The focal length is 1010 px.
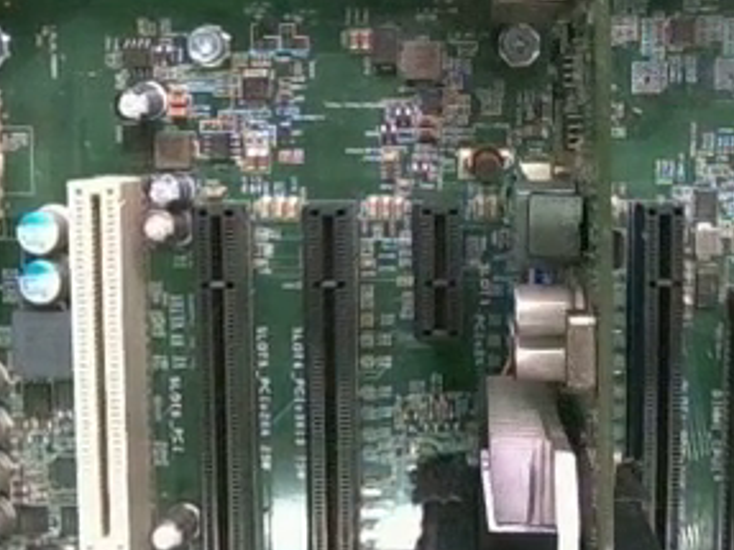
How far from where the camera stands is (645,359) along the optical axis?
18.5 centimetres

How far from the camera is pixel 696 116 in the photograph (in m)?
0.184

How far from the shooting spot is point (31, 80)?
19.5 centimetres

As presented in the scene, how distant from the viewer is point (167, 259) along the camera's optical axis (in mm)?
195

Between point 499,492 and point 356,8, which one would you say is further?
point 356,8

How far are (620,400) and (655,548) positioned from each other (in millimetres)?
77

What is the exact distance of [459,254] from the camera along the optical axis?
0.185 meters

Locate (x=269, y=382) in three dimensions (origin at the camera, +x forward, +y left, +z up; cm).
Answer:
(19.8, 1.8, -2.0)

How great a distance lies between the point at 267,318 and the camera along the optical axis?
197 mm

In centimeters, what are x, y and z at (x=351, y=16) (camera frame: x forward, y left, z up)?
(18.8, 0.3, 4.9)

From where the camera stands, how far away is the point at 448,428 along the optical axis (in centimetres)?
19.6

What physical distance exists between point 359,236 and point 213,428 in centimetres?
4.6

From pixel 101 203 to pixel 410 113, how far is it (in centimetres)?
5.8

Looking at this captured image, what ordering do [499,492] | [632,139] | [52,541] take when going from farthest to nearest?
[52,541]
[632,139]
[499,492]

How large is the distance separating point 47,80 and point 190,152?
3.0 cm

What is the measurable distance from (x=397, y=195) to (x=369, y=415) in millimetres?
43

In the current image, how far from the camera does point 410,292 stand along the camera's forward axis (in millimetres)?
195

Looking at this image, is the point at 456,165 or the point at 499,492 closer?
the point at 499,492

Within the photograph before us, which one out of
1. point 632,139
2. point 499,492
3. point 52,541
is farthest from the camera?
point 52,541

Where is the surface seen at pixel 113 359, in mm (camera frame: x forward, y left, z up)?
(188, 45, -15)

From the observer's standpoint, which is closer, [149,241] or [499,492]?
[499,492]

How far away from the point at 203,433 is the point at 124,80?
2.71 inches

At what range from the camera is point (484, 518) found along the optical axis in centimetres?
11.9
